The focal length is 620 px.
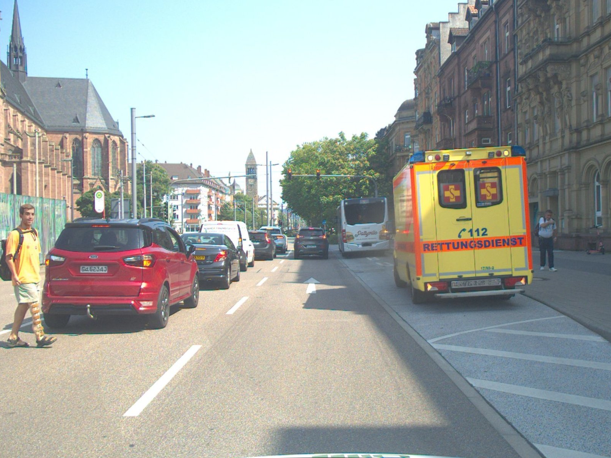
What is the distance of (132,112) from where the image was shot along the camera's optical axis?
39.6 m

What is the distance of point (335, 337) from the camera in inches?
340

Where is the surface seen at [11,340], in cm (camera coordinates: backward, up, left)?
(-787, -133, 367)

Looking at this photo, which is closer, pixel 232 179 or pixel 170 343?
pixel 170 343

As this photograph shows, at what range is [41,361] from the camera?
23.1 feet

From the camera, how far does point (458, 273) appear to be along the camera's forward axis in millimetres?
10938

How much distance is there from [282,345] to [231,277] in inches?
323

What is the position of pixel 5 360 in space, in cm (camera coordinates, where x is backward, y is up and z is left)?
(-720, -144, 343)

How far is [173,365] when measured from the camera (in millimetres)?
6851

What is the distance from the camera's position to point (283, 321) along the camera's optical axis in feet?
33.6

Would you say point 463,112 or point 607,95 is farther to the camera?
point 463,112

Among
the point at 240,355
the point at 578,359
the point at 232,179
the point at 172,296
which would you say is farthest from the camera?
the point at 232,179

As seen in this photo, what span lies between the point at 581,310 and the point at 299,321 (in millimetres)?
4529

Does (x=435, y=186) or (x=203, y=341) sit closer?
(x=203, y=341)

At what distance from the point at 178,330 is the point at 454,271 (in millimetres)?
4971

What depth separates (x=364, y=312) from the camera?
1127cm

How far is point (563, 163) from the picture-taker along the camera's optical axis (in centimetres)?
3097

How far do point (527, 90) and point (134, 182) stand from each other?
24.3 meters

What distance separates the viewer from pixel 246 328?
939 cm

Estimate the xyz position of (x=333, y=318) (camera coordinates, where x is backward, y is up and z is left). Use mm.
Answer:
(-10496, -1454, -485)

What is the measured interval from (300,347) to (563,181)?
27.3 meters

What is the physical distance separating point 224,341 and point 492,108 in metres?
38.6

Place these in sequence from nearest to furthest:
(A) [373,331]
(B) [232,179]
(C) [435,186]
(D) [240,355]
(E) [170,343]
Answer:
(D) [240,355] < (E) [170,343] < (A) [373,331] < (C) [435,186] < (B) [232,179]
